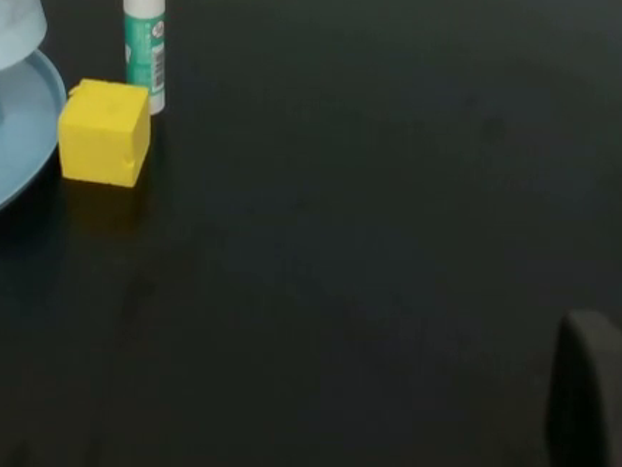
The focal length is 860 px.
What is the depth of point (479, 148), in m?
0.387
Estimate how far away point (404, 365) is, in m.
0.300
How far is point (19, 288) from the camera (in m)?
0.311
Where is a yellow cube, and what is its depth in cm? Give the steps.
Location: (104, 128)
Endpoints: (97, 181), (110, 84)
Span in pixels = √((110 - 97)² + (181 - 84)²) = 98 px
True span ≈ 4.0 cm
Depth = focal length × true span / span in pixels = 860 × 4.0 / 98 = 35.1 cm
